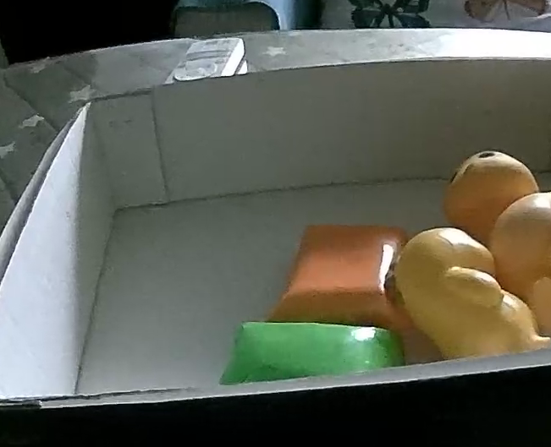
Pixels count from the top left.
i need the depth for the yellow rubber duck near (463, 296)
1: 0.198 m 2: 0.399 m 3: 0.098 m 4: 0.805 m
1

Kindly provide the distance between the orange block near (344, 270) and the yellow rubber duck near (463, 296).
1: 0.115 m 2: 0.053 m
2

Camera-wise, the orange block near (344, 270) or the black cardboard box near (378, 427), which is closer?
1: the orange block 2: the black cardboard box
2

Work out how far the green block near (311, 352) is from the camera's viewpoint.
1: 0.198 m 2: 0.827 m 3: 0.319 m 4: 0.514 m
1

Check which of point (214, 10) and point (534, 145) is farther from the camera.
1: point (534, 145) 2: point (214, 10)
2

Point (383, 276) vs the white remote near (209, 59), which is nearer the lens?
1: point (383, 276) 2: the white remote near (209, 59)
1

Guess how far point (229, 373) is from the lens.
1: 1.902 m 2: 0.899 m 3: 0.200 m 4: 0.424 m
3

